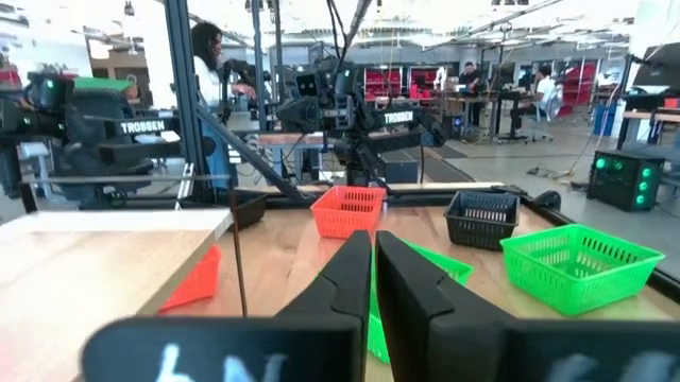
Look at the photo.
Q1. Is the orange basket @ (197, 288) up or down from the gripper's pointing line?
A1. down

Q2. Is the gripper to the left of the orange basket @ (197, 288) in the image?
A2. Nope.

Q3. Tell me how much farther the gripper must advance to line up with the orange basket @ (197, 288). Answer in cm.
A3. 28

